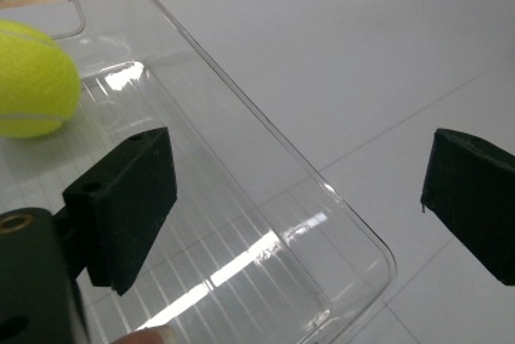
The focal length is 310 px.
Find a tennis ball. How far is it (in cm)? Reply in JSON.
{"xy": [29, 80], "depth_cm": 17.1}
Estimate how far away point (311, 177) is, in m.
0.220
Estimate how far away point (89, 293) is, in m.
0.155
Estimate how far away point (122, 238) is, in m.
0.071
